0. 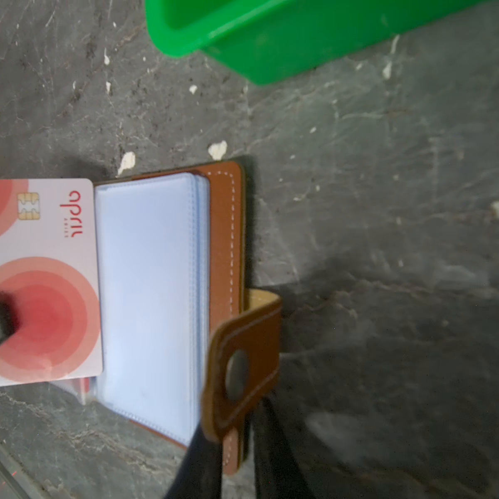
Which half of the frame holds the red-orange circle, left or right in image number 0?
left
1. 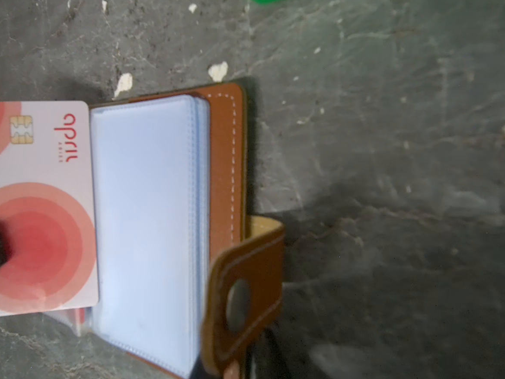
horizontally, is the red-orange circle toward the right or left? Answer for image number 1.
left
